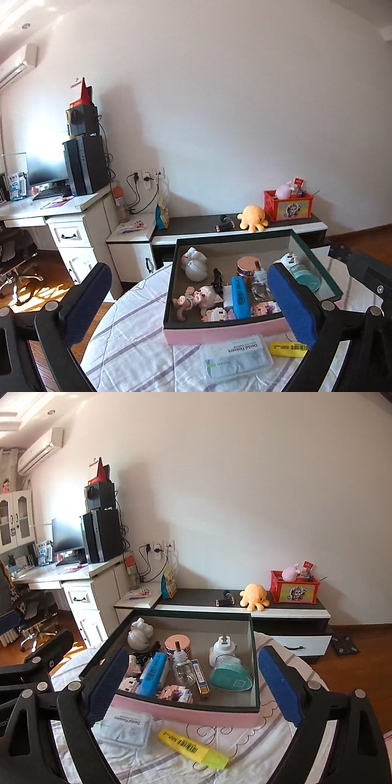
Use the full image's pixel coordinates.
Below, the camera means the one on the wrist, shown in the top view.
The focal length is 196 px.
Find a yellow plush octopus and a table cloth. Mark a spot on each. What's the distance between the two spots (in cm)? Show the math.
Yellow plush octopus: at (253, 217), depth ~ 113.6 cm
Table cloth: at (135, 343), depth ~ 24.0 cm
Offset in the image plane ~ 49.8 cm
Depth offset = 113.6 - 24.0 = 89.6 cm
Straight-line distance = sqrt(offset in the image plane**2 + depth offset**2) = sqrt(49.8**2 + 89.6**2) = 102.5 cm
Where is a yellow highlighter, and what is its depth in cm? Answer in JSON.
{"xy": [287, 349], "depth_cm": 19.0}
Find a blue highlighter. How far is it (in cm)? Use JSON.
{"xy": [240, 297], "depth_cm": 27.3}
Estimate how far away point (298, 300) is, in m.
0.069
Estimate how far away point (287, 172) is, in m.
1.310
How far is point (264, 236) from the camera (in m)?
0.421
